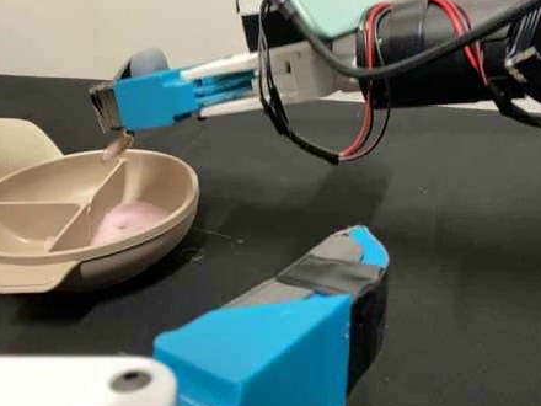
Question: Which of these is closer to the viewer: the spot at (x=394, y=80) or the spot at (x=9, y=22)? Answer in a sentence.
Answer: The spot at (x=394, y=80) is the nearer one.

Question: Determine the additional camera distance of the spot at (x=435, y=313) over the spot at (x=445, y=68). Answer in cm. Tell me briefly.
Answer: 6.7 cm, approximately.

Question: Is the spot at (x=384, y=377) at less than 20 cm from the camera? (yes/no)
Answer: no

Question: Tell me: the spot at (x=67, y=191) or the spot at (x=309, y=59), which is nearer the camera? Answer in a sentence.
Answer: Pretty sure it's the spot at (x=309, y=59).

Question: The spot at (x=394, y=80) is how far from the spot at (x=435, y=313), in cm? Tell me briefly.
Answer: ~15.7 cm

